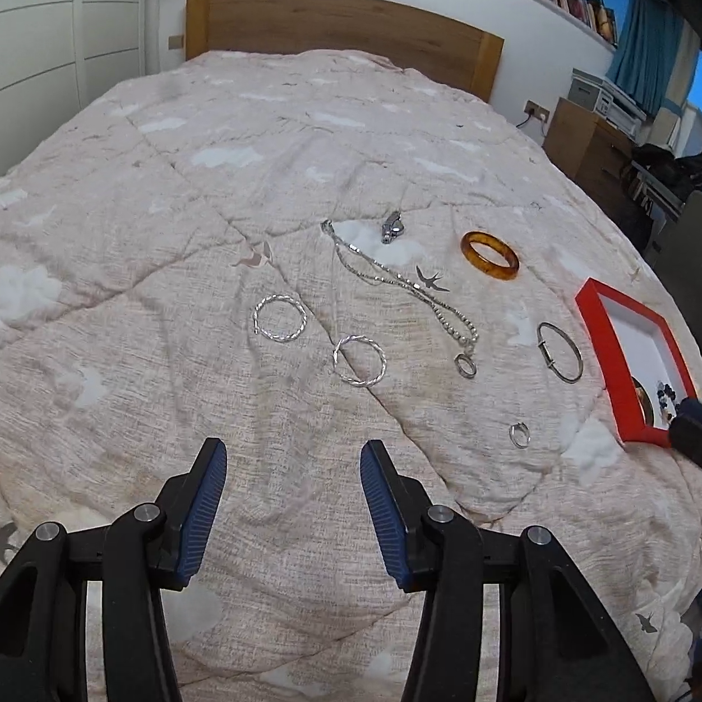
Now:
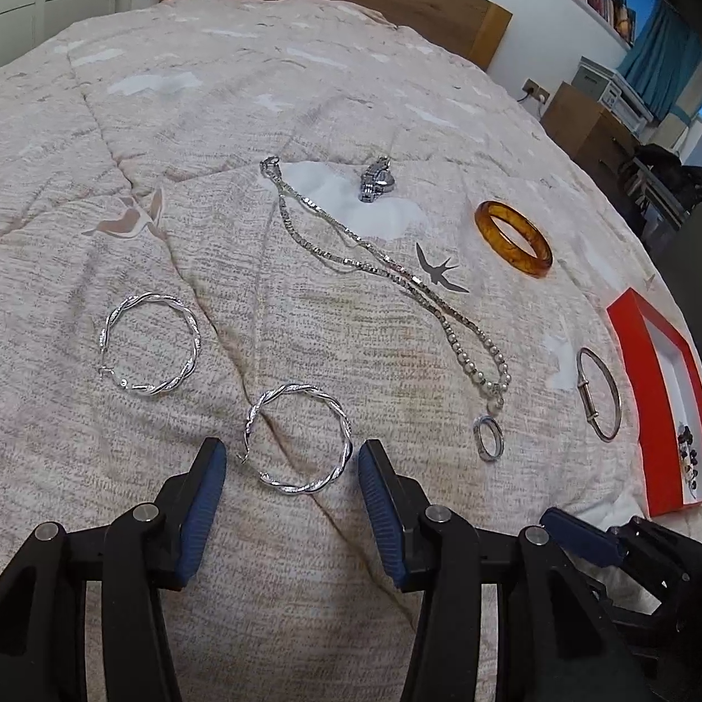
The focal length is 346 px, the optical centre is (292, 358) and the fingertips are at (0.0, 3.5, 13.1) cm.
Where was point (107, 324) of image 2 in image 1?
[256, 310]
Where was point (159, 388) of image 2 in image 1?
[287, 337]
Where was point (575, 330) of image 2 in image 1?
[536, 311]
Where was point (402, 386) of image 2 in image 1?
[410, 336]
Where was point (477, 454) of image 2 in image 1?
[458, 373]
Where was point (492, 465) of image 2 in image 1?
[468, 379]
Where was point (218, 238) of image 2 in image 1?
[308, 268]
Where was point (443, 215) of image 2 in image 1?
[435, 246]
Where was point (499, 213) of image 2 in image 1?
[480, 239]
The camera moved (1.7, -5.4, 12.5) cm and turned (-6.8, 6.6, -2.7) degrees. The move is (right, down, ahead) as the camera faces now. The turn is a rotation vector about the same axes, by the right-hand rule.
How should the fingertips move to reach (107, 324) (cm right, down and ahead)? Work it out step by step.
Match in image 1: (256, 310)
Lens distortion: too large to triangulate
Depth ≈ 11.6 cm
Right of the camera ≈ -7.0 cm
Down from the camera ≈ -1.2 cm
From the fingertips = (right, down, depth) - fingertips = (-7.0, -1.2, 11.6) - (0.0, 3.5, 13.1) = (-7.0, -4.7, -1.5) cm
Is that point where the fingertips would close? no
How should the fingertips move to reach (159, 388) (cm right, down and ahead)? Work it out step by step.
Match in image 1: (287, 337)
Lens distortion: small
Corrected for the turn = (287, 337) rotated by (6.8, -6.6, 2.7) degrees = (248, 294)
Disparity in y = 294 - 388 = -94 px
Pixels from centre = 294 - 358 = -64 px
Depth = (focal length × move down - pixels from centre × move ahead) / disparity = (346 × (-5.4) - (-64) × 12.5) / (-94) = (-1868.4 - (-800)) / (-94) = -1068.4 / (-94) = 11.4 cm
Right of the camera ≈ -4.6 cm
Down from the camera ≈ 1.1 cm
From the fingertips = (right, down, depth) - fingertips = (-4.6, 1.1, 11.4) - (0.0, 3.5, 13.1) = (-4.6, -2.4, -1.7) cm
Is that point where the fingertips would close? no
